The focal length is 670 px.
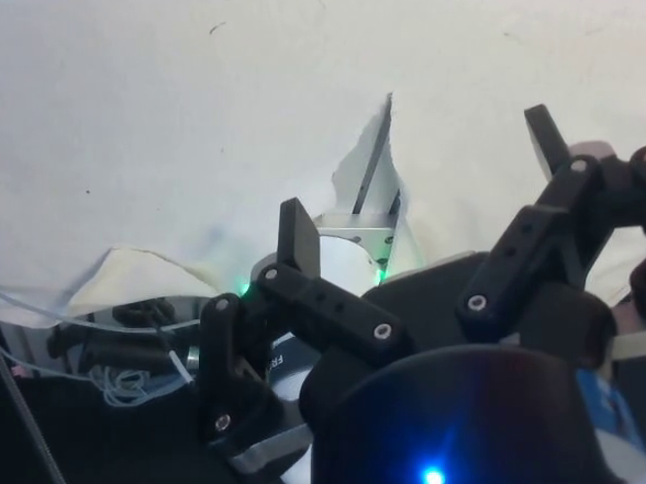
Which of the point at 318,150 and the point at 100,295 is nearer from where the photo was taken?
the point at 318,150

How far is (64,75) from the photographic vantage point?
0.518 m

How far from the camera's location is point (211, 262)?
705 millimetres

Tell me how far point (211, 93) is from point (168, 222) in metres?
0.170

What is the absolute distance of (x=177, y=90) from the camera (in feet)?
1.777

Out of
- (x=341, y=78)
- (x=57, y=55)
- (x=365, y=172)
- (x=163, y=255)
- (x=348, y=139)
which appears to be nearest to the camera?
(x=57, y=55)

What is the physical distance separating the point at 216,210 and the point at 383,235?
17.7 centimetres

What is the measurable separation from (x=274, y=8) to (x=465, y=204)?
312 mm

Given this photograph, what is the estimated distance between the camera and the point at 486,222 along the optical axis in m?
0.737

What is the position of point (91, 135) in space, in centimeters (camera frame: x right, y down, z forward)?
(-19.3, -8.9, 56.9)

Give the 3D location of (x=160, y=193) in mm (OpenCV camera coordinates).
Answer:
(-153, -45, 635)

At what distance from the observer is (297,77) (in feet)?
1.787

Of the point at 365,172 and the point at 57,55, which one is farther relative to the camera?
the point at 365,172

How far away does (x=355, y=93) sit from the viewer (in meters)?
0.566

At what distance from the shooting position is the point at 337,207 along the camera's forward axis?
2.248 feet

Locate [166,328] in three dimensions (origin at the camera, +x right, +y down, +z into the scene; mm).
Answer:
(-182, 101, 779)

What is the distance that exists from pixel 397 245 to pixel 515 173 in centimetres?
13.9

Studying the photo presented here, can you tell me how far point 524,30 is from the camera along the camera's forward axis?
53.6cm

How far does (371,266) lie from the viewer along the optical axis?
2.397 feet

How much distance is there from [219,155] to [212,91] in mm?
73

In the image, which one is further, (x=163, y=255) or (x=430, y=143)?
(x=163, y=255)

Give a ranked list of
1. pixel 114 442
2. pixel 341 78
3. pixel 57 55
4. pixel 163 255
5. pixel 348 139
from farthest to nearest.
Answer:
pixel 114 442, pixel 163 255, pixel 348 139, pixel 341 78, pixel 57 55

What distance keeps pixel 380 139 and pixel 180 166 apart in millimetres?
183
